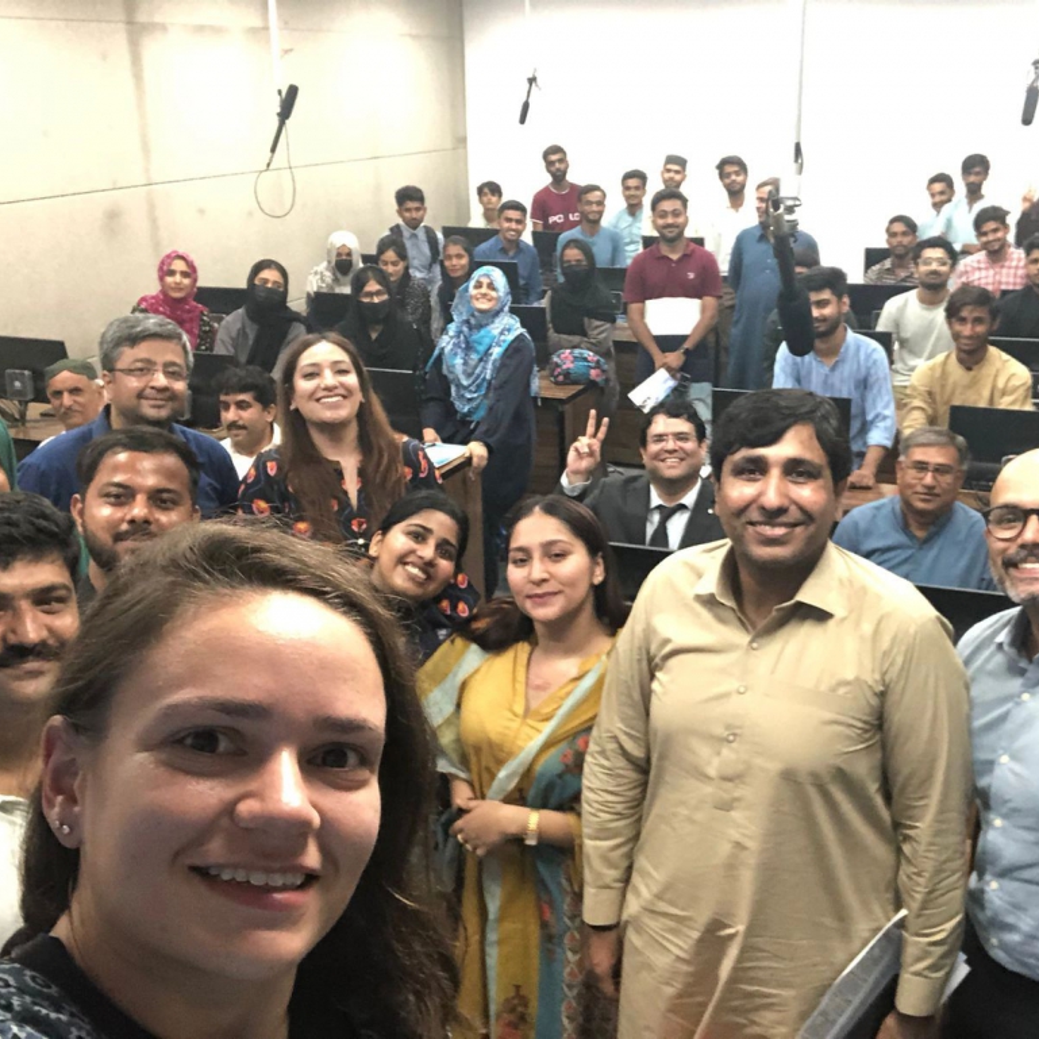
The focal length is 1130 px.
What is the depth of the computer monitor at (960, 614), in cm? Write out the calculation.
Edges: (930, 603), (1014, 603)
Actual span: about 19.5 cm
Span in the image = 1014 - 930 = 84 px
Depth = focal length * actual span / span in the image = 1130 * 19.5 / 84 = 262.3 cm
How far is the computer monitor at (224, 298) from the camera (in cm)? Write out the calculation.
Edges: (194, 298), (245, 300)
Actual span: about 30.8 cm
Span in the image = sqrt((245 - 194)^2 + (300 - 298)^2) = 51 px
Depth = focal length * actual span / span in the image = 1130 * 30.8 / 51 = 682.4 cm
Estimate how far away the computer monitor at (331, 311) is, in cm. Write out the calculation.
Edges: (306, 312), (349, 311)
Actual span: about 23.9 cm
Span in the image = sqrt((349 - 306)^2 + (312 - 311)^2) = 43 px
Depth = focal length * actual span / span in the image = 1130 * 23.9 / 43 = 628.1 cm
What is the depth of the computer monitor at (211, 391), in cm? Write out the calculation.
Edges: (218, 354), (200, 429)
Actual span: about 34.8 cm
Span in the image = sqrt((218 - 200)^2 + (429 - 354)^2) = 77 px
Depth = focal length * actual span / span in the image = 1130 * 34.8 / 77 = 510.7 cm
